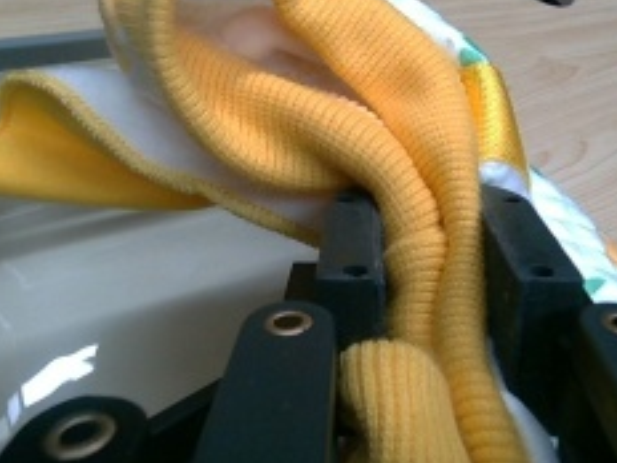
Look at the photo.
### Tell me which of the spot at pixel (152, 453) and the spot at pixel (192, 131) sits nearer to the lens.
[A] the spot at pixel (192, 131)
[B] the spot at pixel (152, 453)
B

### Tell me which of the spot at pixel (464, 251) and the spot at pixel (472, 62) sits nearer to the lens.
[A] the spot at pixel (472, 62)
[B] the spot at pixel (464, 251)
B

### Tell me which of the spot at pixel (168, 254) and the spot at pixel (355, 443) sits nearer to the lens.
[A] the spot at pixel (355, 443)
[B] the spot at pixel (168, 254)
A

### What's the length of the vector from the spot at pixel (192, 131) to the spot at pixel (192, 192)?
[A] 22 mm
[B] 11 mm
A

